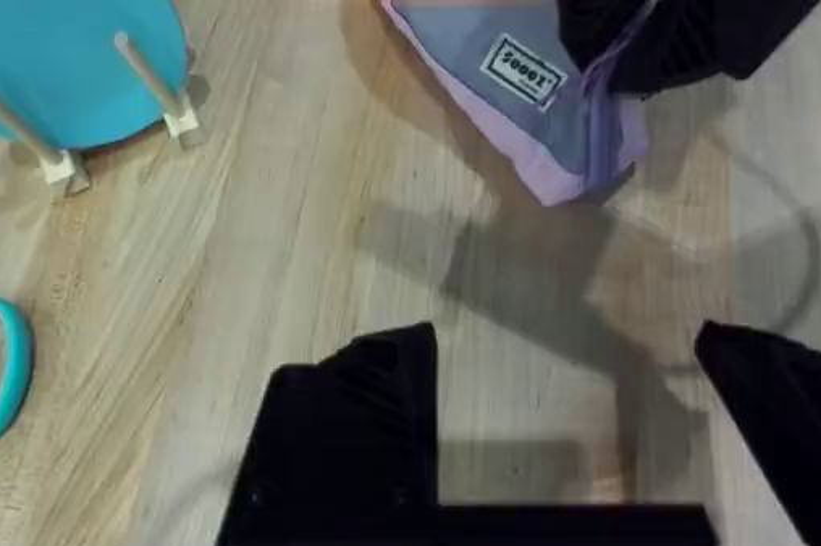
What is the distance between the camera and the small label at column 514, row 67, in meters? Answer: 0.281 m
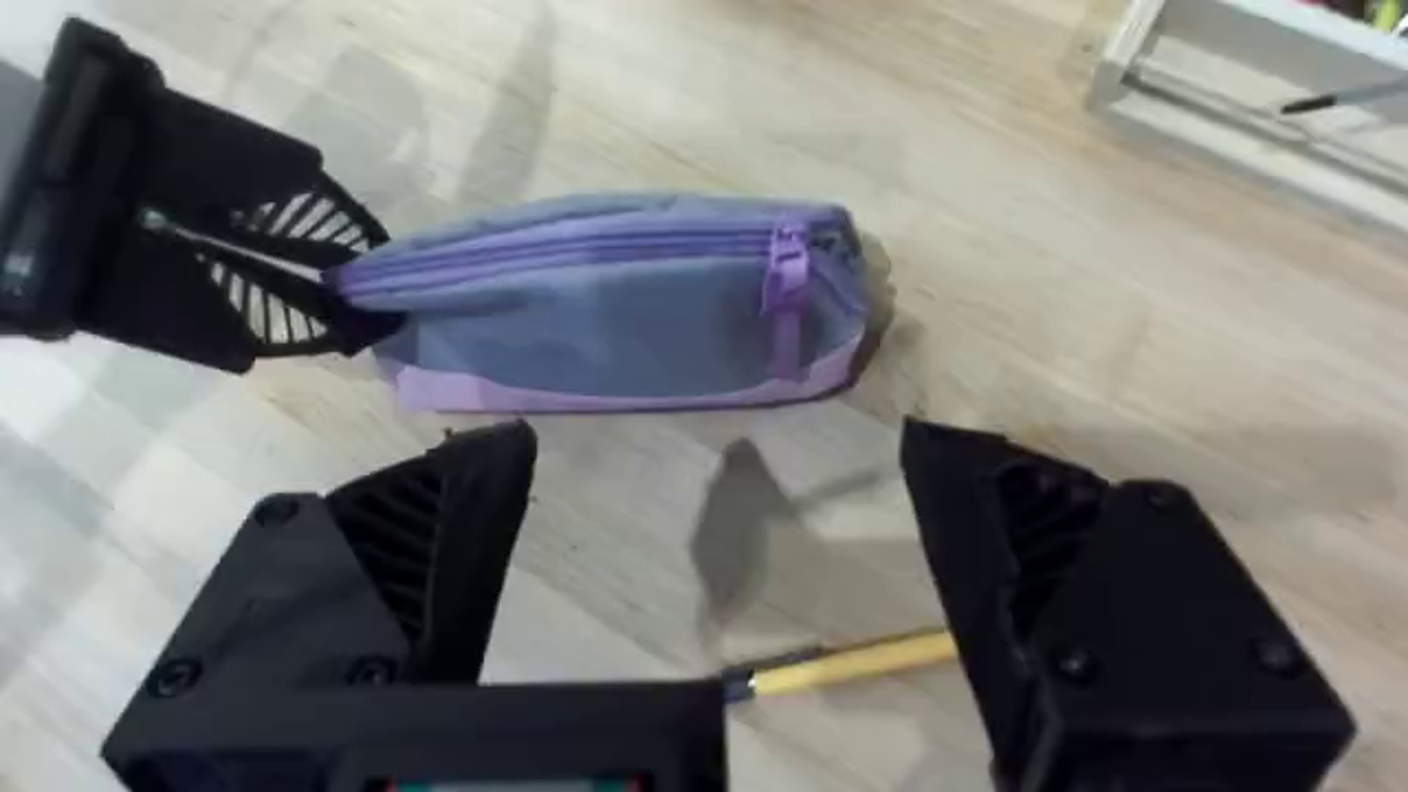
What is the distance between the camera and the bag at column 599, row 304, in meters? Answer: 0.281 m
